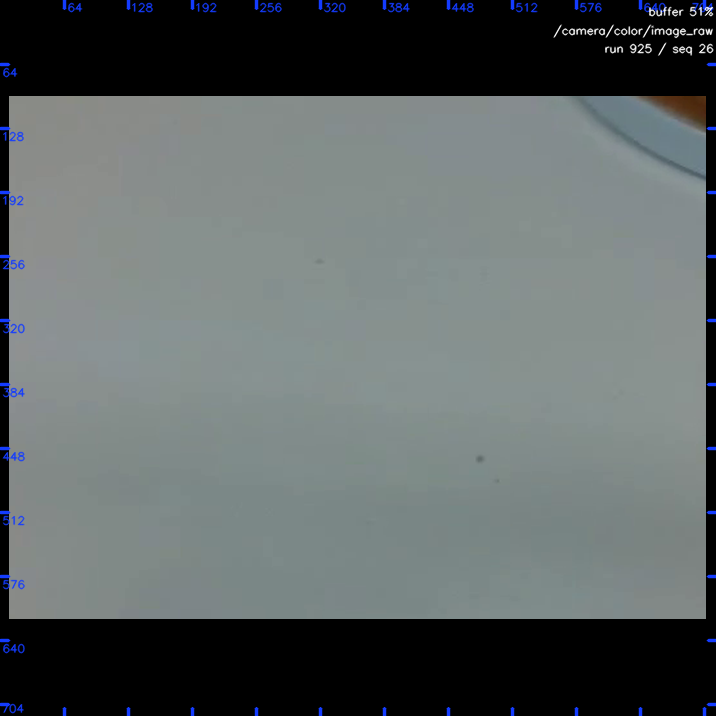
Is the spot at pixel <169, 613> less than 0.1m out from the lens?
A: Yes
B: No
B
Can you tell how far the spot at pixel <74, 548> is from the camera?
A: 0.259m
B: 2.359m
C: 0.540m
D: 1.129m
A
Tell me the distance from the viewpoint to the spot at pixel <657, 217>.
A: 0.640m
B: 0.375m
B
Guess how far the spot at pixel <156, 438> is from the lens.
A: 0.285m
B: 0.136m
A
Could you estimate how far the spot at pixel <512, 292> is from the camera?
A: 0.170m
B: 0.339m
B
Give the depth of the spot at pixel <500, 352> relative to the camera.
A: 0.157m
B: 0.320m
B
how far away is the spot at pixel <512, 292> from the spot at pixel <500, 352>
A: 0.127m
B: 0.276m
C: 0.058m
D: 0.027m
D
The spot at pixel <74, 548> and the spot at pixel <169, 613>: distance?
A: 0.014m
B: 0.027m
B
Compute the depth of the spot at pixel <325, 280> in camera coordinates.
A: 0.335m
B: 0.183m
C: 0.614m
A
